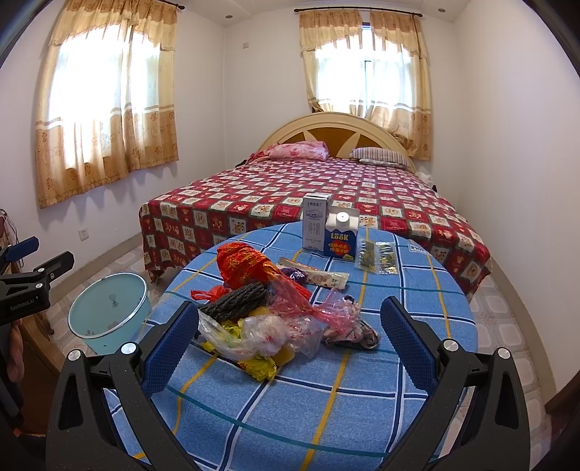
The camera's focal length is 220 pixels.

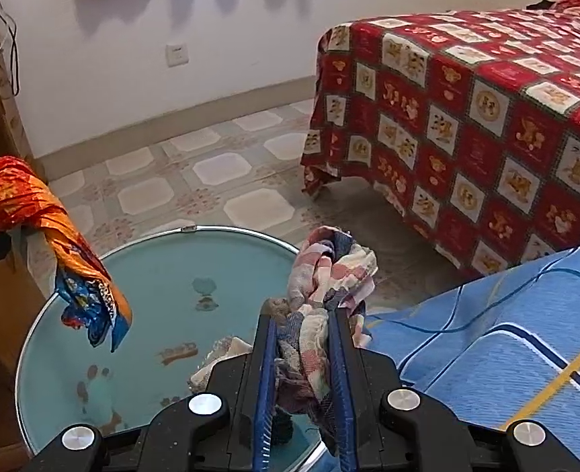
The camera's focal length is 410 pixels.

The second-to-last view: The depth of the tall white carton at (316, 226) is 20.2 inches.
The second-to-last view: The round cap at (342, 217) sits 18.5 inches from the camera.
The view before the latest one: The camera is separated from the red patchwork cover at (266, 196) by 38.1 inches.
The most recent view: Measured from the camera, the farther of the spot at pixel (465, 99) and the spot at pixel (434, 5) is the spot at pixel (434, 5).
